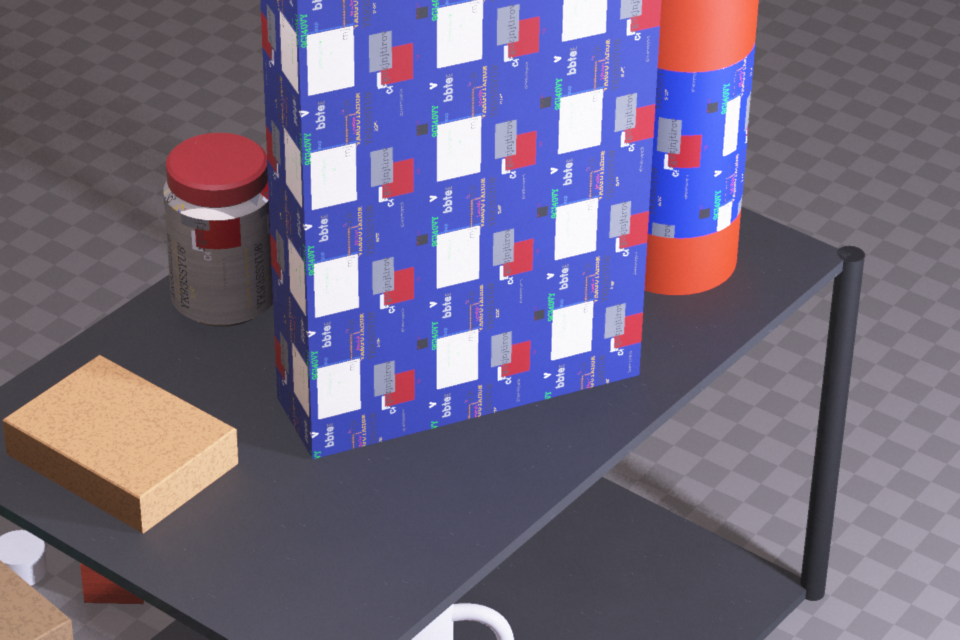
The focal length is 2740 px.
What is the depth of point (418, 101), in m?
1.34
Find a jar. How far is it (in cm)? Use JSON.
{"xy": [218, 229], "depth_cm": 149.5}
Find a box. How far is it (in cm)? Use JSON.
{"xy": [121, 443], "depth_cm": 142.1}
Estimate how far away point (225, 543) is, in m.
1.40
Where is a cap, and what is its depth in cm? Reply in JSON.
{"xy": [24, 555], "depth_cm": 175.7}
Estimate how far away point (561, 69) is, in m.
1.37
